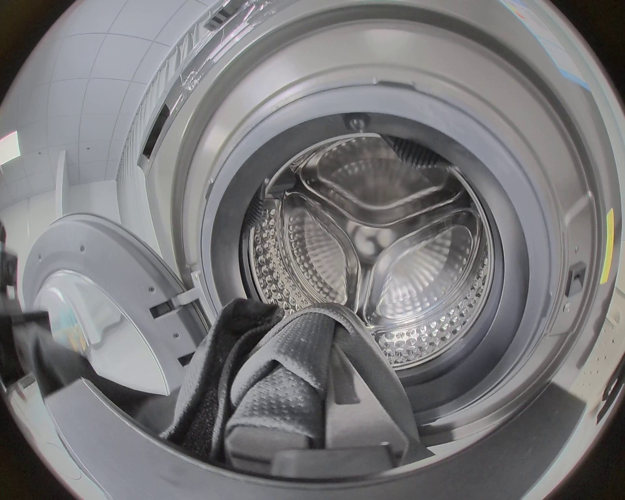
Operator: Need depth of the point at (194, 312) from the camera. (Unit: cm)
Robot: 20.6 cm.
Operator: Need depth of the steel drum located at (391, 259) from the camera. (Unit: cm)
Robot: 37.3 cm.
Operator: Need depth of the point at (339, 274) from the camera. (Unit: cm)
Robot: 44.8 cm.
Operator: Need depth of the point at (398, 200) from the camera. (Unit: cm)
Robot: 33.6 cm.
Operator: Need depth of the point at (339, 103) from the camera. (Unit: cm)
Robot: 7.8 cm.
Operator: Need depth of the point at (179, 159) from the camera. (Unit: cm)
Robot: 15.2 cm.
